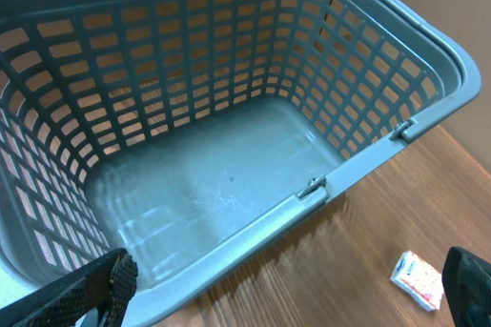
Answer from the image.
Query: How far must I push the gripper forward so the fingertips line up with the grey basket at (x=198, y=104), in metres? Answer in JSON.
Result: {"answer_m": 0.396}
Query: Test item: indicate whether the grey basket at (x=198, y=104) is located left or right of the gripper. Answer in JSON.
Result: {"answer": "left"}
